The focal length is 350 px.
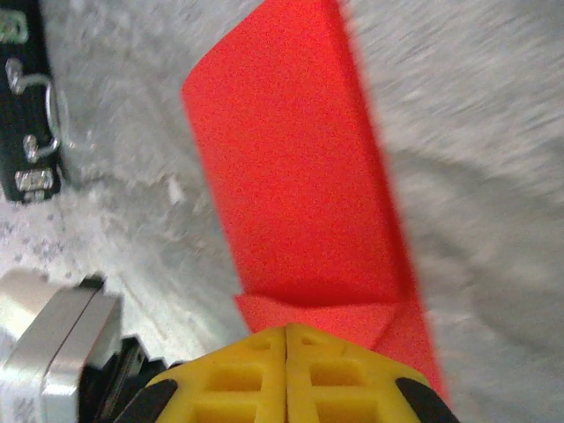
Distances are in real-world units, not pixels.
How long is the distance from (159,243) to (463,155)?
225 mm

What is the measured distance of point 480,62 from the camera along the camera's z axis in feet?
0.24

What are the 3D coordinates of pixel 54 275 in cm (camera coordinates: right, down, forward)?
(-43.4, 12.0, 64.6)

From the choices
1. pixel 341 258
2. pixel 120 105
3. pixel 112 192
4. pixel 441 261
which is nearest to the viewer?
pixel 441 261

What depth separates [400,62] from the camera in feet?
0.29

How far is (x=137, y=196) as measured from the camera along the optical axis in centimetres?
27.0

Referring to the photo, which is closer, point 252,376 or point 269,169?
point 252,376

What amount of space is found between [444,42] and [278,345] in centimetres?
7.9

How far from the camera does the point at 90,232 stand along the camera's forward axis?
45.3cm

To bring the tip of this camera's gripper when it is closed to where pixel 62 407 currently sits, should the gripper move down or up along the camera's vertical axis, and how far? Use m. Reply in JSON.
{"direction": "down", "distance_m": 0.030}

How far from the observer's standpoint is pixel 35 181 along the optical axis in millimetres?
455

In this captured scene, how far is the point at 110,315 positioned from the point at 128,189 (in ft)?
0.57

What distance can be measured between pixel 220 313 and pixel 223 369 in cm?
14.3

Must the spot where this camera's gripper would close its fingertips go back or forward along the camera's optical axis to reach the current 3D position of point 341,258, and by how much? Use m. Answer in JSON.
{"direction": "forward", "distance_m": 0.028}

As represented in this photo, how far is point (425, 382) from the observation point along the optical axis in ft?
0.21

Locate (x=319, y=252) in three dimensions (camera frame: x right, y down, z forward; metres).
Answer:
(0.014, 0.015, 0.129)

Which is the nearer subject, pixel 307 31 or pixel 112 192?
pixel 307 31

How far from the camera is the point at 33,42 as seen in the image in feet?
1.16

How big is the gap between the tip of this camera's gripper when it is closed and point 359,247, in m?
0.04

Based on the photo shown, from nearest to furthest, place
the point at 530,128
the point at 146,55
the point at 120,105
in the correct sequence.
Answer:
the point at 530,128
the point at 146,55
the point at 120,105

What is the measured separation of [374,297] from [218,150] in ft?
0.32

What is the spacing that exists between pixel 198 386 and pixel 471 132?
0.08 m

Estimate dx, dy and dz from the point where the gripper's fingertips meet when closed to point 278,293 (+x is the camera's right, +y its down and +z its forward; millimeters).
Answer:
(-3, 2, 64)

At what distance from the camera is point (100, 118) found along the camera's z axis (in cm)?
29.0

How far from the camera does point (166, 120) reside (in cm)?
19.6

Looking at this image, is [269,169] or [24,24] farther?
[24,24]

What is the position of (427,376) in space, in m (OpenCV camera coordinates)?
(0.045, 0.051, 0.106)
